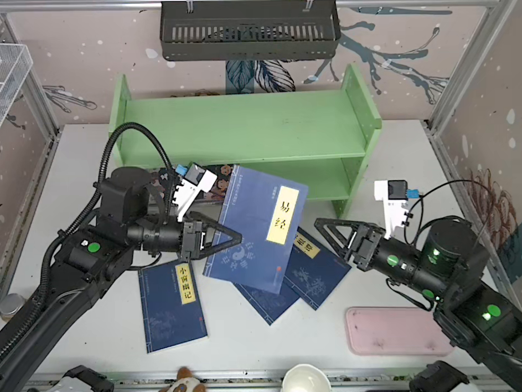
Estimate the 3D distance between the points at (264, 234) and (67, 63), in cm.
77.6
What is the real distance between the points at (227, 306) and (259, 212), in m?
0.338
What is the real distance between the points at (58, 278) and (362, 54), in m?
0.934
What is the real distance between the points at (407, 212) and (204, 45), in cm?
67.8
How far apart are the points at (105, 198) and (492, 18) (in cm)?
99.1
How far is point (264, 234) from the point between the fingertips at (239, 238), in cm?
4.2
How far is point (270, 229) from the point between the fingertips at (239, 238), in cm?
5.3
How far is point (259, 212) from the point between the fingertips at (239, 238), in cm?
5.5
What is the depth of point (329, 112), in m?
0.893
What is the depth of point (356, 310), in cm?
84.3
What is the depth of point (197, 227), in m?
0.595
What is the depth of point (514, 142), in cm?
92.0
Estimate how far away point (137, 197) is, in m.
0.563
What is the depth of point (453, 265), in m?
0.510
